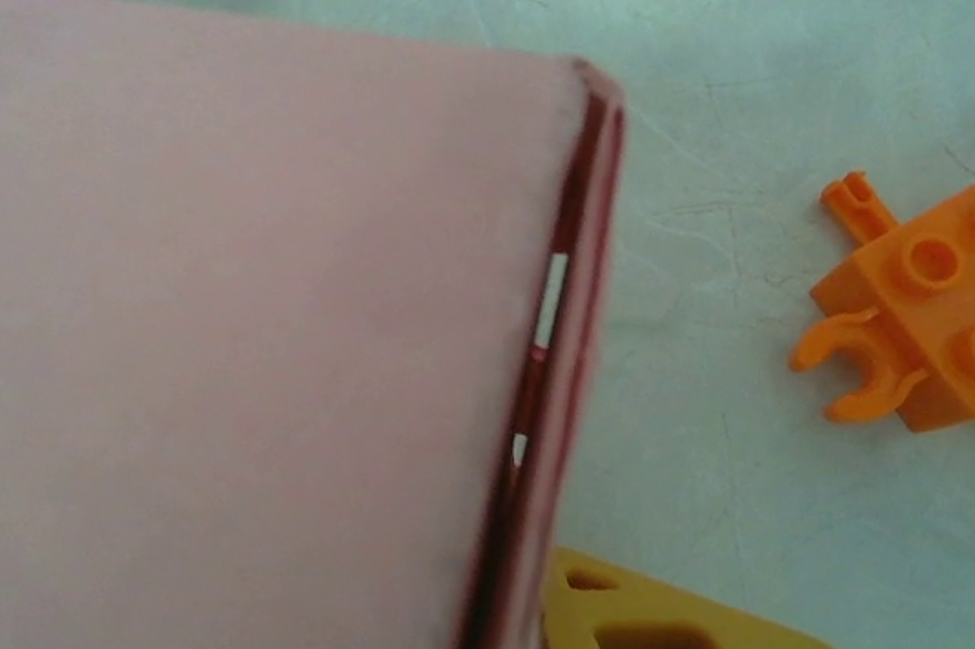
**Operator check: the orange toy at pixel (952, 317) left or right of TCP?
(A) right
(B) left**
(A) right

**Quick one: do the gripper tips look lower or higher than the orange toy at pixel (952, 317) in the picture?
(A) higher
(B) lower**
(B) lower

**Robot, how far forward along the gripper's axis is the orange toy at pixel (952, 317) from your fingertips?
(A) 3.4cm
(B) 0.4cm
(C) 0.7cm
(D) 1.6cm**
(A) 3.4cm

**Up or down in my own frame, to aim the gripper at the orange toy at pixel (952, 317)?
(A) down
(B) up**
(B) up

